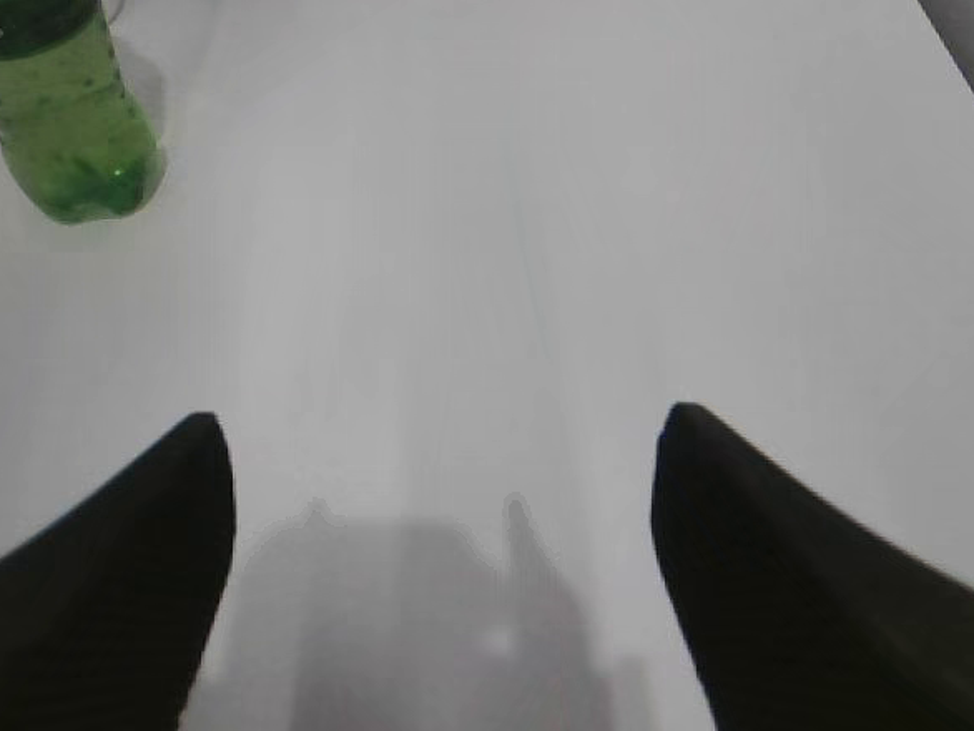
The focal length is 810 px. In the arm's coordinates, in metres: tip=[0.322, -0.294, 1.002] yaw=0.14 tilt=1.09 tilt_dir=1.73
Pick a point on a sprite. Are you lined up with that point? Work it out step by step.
Sprite: pixel (54, 92)
Where the gripper would land if lowered straight down: (456, 720)
Error right in the picture ≈ -0.144 m
Error up in the picture ≈ 0.196 m
Picture right, in the arm's axes = (cos(yaw), sin(yaw)) = (cos(0.14), sin(0.14)) = (0.990, 0.140)
Picture up, in the arm's axes = (-sin(yaw), cos(yaw)) = (-0.140, 0.990)
Move = error right · picture right + error up · picture up = -0.144 · (0.990, 0.140) + 0.196 · (-0.140, 0.990) = (-0.170, 0.174) m
Goal = tip + move = (0.322, -0.294) + (-0.170, 0.174) = (0.152, -0.120) m
Length of the move = √((-0.170)² + 0.174²) = 0.243 m
Lined up (within 0.02 m)? 0.243 ≥ 0.02, so no
